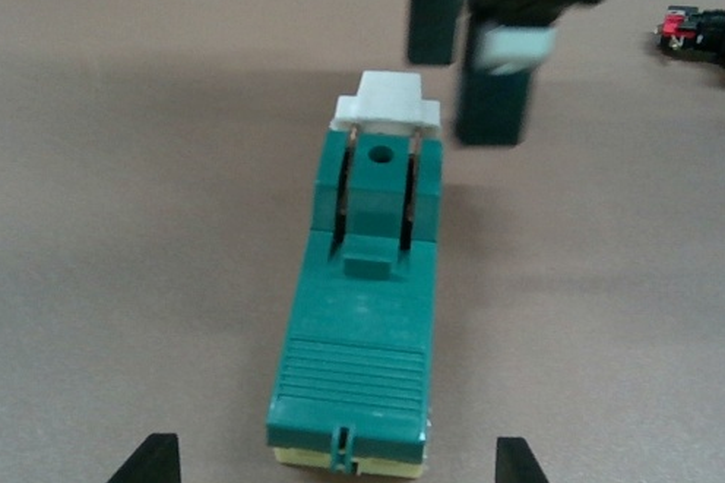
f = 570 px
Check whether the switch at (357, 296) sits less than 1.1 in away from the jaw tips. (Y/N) N
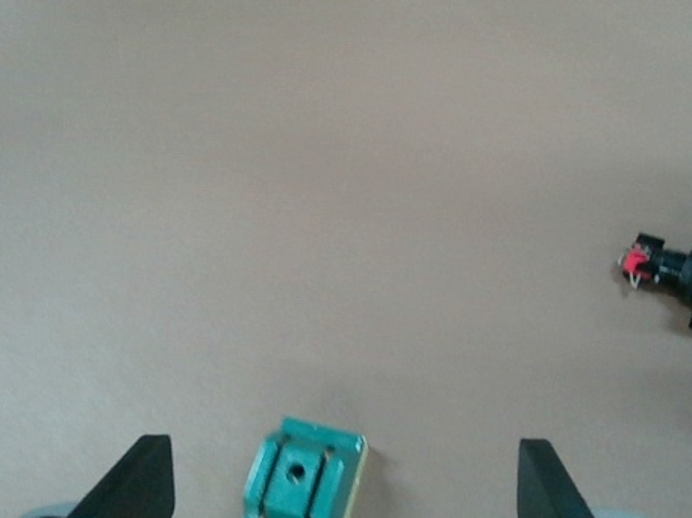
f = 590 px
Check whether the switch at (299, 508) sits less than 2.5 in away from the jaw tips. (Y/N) N
